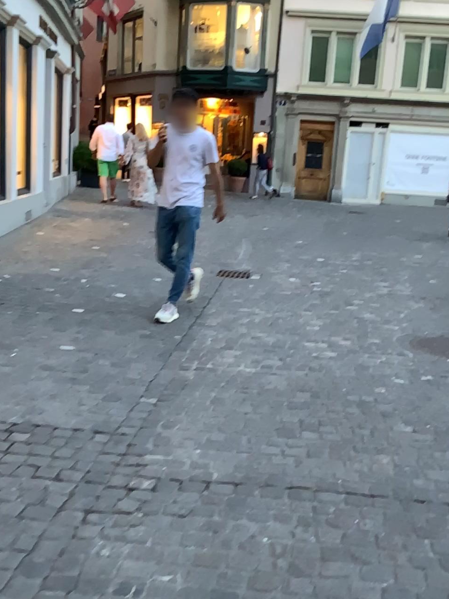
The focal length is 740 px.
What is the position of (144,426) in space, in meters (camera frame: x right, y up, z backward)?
(-0.38, -0.60, -3.53)

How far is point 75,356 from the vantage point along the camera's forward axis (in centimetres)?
452

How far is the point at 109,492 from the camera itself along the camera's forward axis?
2.84 metres

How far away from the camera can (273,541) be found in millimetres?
2519

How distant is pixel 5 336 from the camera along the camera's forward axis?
15.7 ft

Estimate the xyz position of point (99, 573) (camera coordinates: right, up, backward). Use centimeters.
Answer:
(-39, -84, -230)

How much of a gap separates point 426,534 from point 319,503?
1.35 ft

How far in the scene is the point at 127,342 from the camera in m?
4.91

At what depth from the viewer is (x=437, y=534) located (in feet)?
8.55

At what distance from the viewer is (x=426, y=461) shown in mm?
3241

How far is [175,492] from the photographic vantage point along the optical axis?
2.86 m

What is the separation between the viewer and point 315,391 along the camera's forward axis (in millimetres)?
4130

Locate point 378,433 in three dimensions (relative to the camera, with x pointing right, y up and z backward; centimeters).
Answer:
(74, -64, -355)
